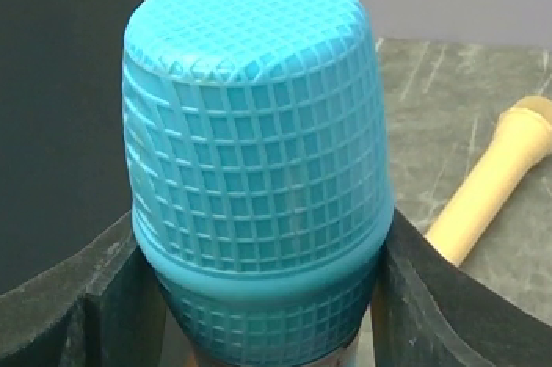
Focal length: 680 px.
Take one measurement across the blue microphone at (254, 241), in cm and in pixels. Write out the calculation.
Physical size ≈ 4.0 cm
Edges: (142, 250), (387, 231)
Size in pixels = sqrt((387 - 142)^2 + (250 - 231)^2) = 246 px
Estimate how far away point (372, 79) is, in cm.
10.1
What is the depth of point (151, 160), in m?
0.098
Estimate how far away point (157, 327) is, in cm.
12.8
